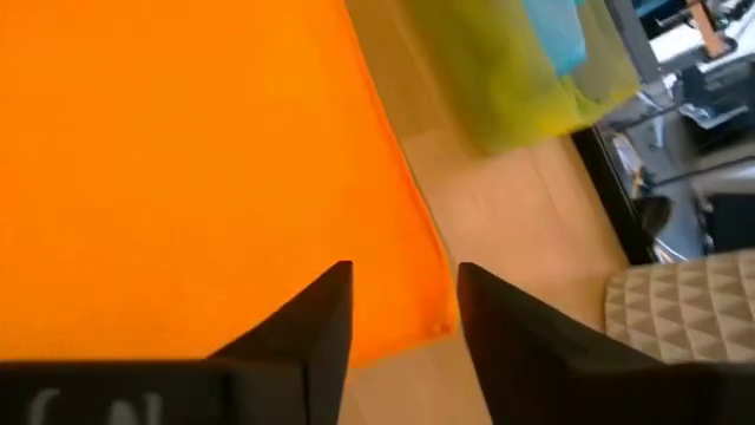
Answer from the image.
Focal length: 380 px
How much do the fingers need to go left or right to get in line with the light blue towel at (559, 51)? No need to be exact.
right 0.11m
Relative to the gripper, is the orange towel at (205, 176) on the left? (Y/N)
Y
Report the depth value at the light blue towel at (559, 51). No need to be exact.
0.24m
